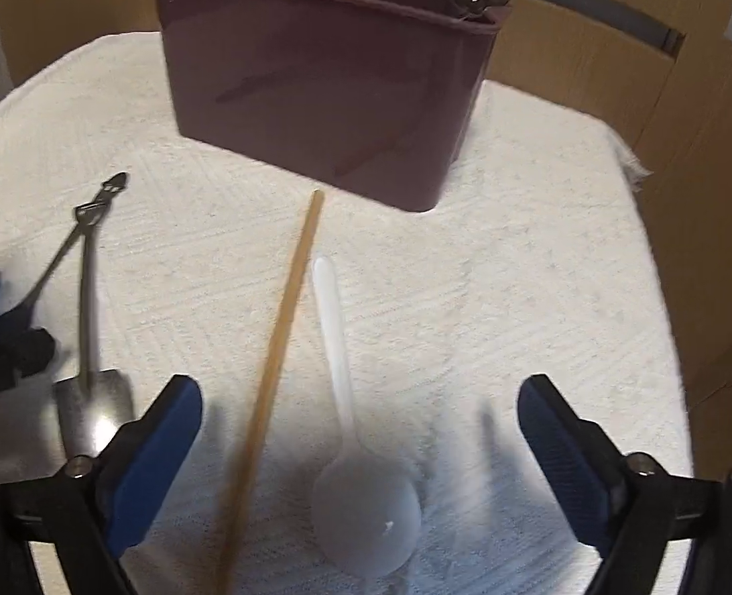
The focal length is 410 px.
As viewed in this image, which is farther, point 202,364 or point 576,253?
point 576,253

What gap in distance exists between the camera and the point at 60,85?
0.263m

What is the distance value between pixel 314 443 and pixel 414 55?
15.3 cm

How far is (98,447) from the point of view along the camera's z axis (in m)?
0.121

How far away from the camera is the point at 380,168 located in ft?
0.642

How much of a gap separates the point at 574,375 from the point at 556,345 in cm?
1.7

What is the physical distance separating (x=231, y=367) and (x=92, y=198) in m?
0.137

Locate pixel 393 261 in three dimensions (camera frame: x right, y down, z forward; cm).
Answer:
(1.3, -1.6, 19.0)

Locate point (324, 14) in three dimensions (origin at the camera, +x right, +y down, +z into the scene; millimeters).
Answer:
(-17, -118, 143)

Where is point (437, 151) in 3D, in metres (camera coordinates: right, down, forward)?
(0.033, -0.067, 0.181)

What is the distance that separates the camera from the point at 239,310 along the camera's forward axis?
0.165 metres

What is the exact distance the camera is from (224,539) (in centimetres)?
11.2

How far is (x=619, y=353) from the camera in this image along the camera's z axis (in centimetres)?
17.1

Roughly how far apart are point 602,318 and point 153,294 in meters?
0.212

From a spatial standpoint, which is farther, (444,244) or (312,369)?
(444,244)

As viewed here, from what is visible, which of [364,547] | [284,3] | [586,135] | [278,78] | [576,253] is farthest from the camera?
[586,135]

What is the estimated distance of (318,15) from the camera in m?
0.144

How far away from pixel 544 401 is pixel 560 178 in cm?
20.9

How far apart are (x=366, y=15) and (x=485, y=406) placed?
0.162m

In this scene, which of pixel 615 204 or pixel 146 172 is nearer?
pixel 146 172

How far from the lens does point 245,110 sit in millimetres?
197

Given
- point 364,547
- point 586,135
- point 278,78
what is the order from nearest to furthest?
point 364,547
point 278,78
point 586,135

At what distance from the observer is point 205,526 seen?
11.3cm
